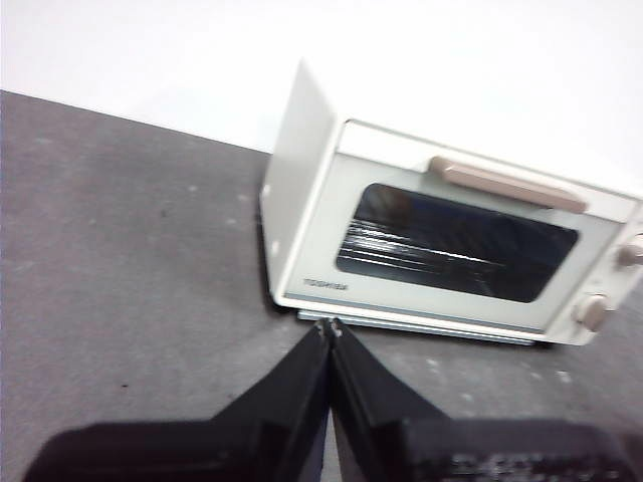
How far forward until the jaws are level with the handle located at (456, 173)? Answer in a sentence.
Measured along the approach axis, the fingertips are short of the handle located at (456, 173) by 0.221m.

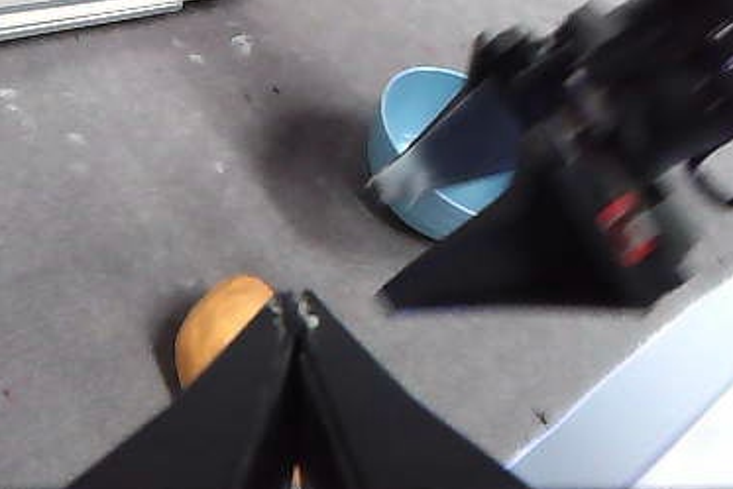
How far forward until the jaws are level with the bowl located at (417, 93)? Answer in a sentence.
Measured along the approach axis, the fingertips are short of the bowl located at (417, 93) by 0.420m.

